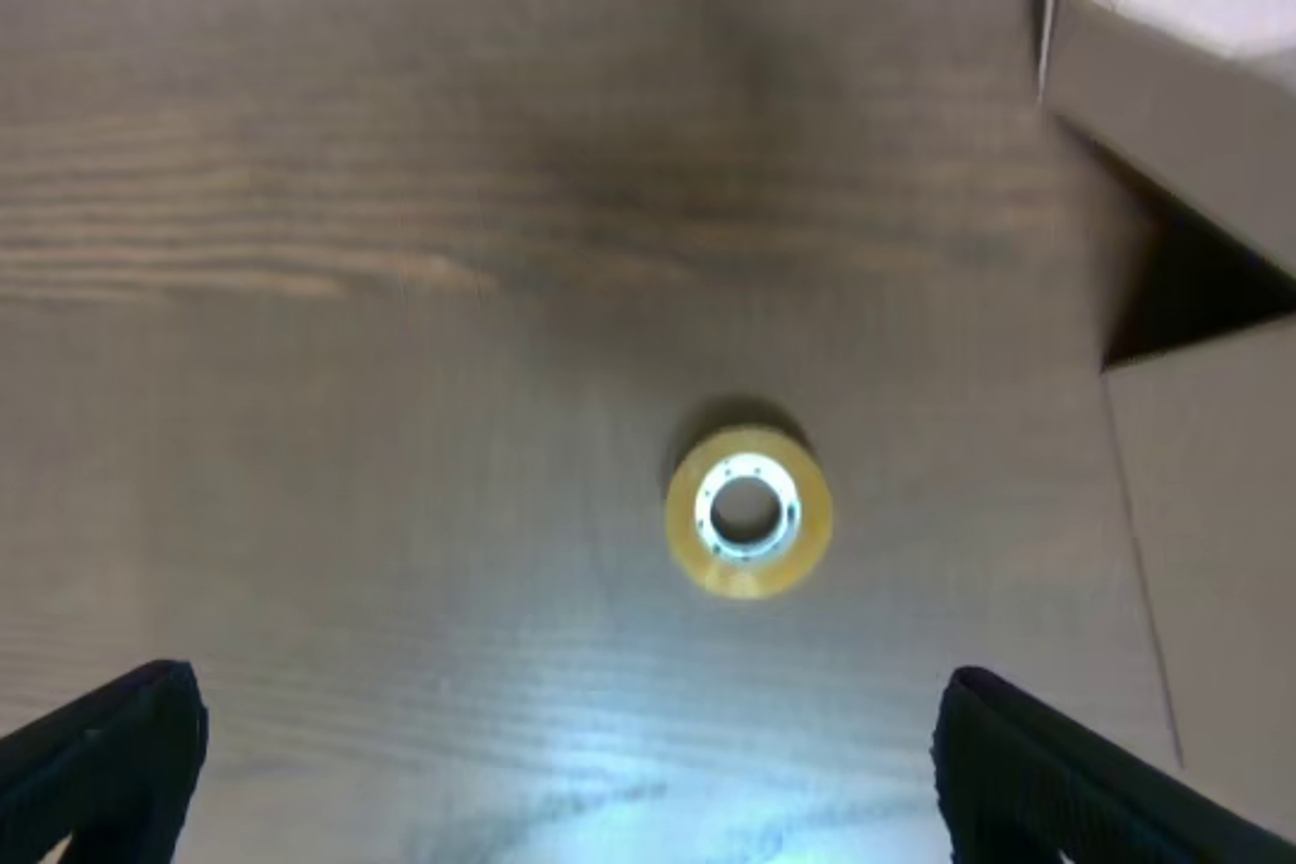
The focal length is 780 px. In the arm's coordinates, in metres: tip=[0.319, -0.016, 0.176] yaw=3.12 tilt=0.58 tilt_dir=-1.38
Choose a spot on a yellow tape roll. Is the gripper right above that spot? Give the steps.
Yellow tape roll: pixel (752, 567)
Where the gripper would land: (625, 582)
Error right in the image ≈ 0.043 m
Error up in the image ≈ 0.007 m
Image right, in the arm's axes = (cos(yaw), sin(yaw)) = (cos(3.12), sin(3.12)) = (-1.000, 0.022)
Image up, in the arm's axes = (-sin(yaw), cos(yaw)) = (-0.022, -1.000)
Move = error right × image right + error up × image up = 0.043 × (-1.000, 0.022) + 0.007 × (-0.022, -1.000) = (-0.043, -0.006) m
Goal = tip + move = (0.319, -0.016) + (-0.043, -0.006) = (0.276, -0.022) m
Distance to move = √((-0.043)² + (-0.006)²) = 0.043 m
Lined up (within 0.02 m)? 0.043 ≥ 0.02, so no
